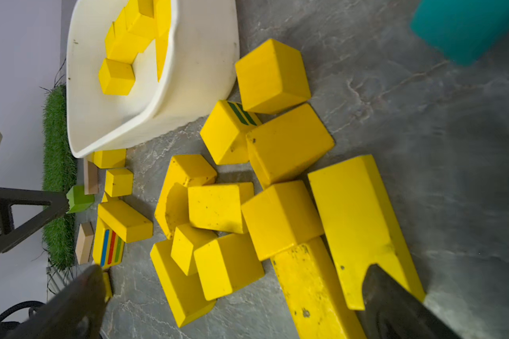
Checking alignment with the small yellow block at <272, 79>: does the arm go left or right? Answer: Right
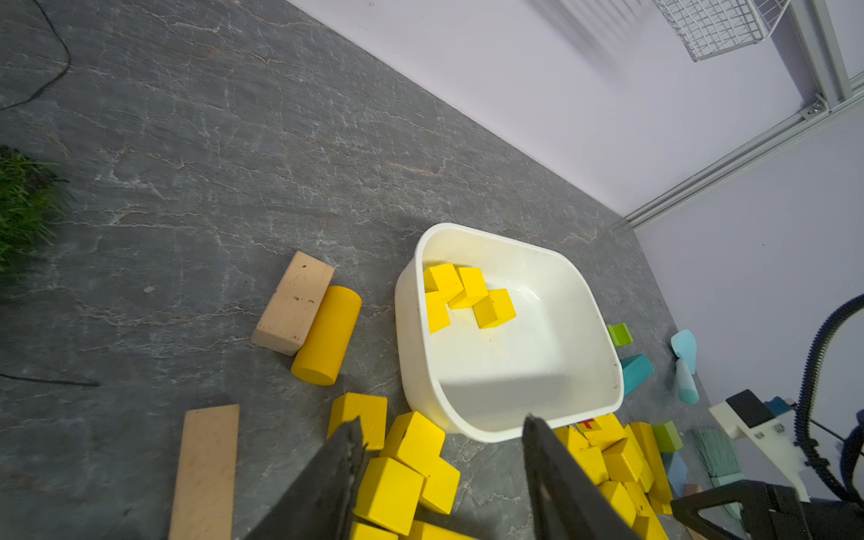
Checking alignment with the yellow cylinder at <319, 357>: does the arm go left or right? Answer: Left
